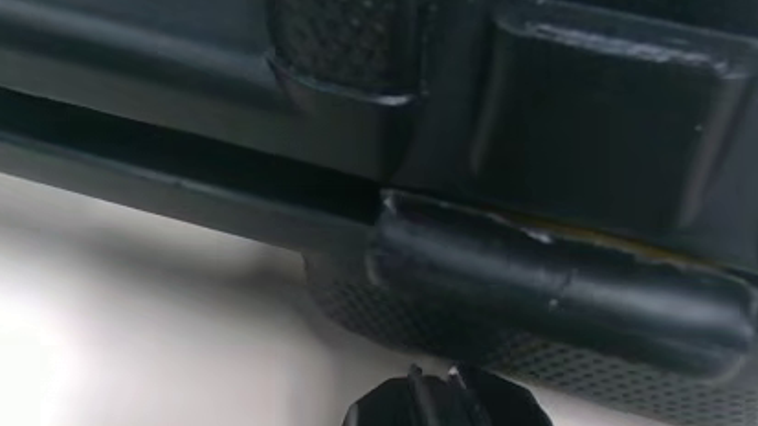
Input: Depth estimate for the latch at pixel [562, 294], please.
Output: 0.066 metres or so.
